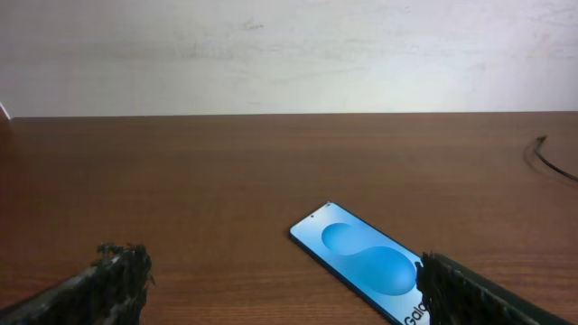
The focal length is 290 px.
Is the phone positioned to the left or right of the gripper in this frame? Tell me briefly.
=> My answer: right.
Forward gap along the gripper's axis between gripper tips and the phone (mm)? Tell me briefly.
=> Something like 152 mm.
